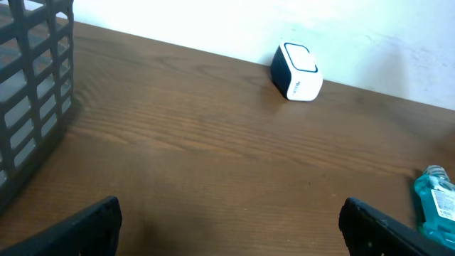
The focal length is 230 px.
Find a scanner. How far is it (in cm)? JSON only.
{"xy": [296, 71], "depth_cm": 47.2}
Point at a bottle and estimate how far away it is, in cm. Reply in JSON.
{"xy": [434, 203], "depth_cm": 32.4}
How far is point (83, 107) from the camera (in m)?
0.313
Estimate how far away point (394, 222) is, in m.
0.070
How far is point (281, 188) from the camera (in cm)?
31.2
